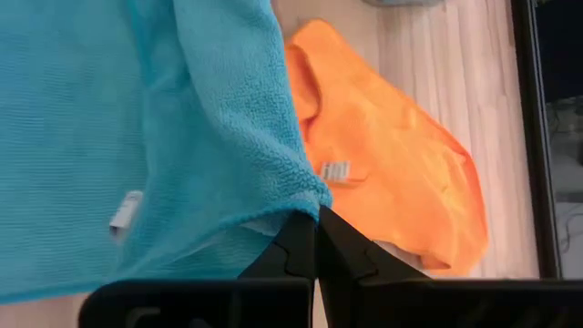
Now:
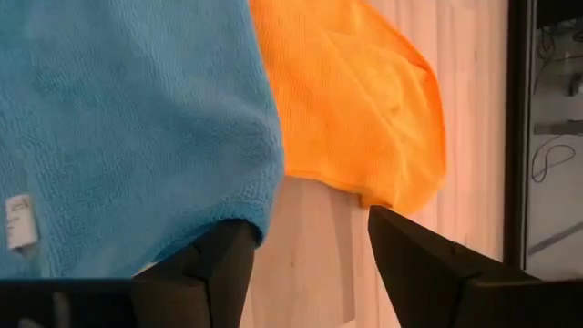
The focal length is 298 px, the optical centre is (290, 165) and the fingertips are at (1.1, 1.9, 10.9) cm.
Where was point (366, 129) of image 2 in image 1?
[427, 204]
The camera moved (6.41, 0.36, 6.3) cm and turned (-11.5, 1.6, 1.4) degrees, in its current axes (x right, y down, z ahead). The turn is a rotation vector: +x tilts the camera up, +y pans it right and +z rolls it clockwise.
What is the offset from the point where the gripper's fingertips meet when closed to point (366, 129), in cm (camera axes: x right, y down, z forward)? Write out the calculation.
Same point in image 1: (427, 204)
Lens distortion: small
Corrected for the turn = (427, 204) rotated by (11.5, -1.6, -1.4) degrees = (417, 141)
Shift in x = 417 - 366 = 51 px
Pixels from centre = 417 - 290 = 127 px
Depth = (focal length * move right - pixels from centre * move ahead) / shift = (298 * 6.41 - 127 * 6.3) / 51 = (1910.18 - 800.1) / 51 = 1110.08 / 51 = 21.8 cm
Right of the camera = (x - centre x) * depth / focal length = (366 - 290) * 21.8 / 298 = 5.6 cm
Down from the camera = (y - centre y) * depth / focal length = (129 - 165) * 21.8 / 298 = -2.6 cm
Offset = (right, down, depth) - fingertips = (5.6, -2.6, 21.8) - (1.1, 1.9, 10.9) = (4.5, -4.5, 10.9) cm
Is that point where the fingertips would close? no
